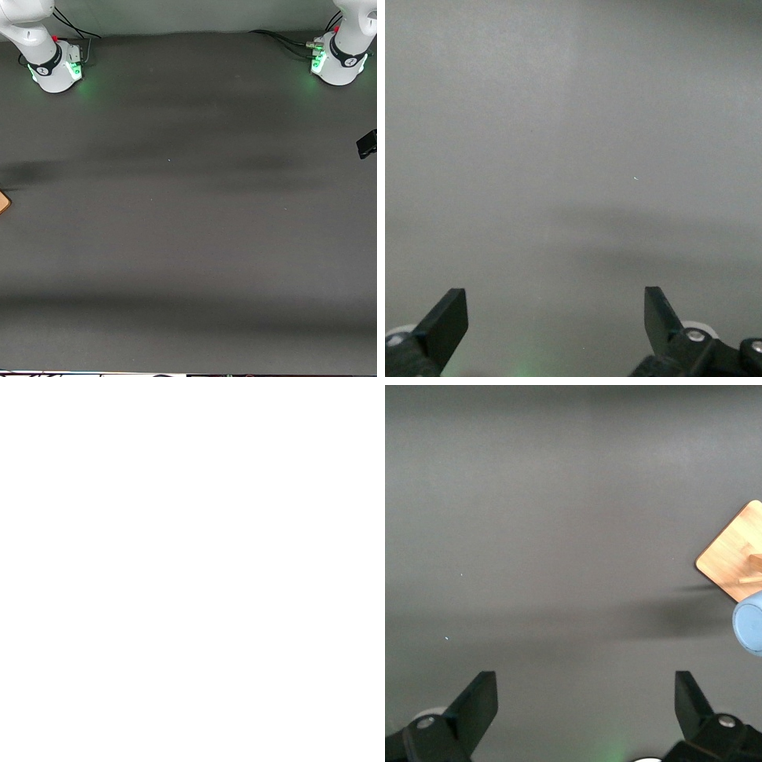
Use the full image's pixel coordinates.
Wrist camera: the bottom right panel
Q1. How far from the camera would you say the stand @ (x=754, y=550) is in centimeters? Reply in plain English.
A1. That's 52.9 centimetres.

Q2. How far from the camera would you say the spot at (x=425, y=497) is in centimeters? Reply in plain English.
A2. That's 62.9 centimetres.

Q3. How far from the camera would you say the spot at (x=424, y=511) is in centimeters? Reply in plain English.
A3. That's 63.5 centimetres.

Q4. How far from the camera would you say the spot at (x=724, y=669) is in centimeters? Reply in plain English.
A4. That's 59.2 centimetres.

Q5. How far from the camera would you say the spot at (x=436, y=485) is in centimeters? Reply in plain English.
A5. That's 62.0 centimetres.

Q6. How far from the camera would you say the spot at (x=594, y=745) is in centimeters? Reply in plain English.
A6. That's 67.7 centimetres.

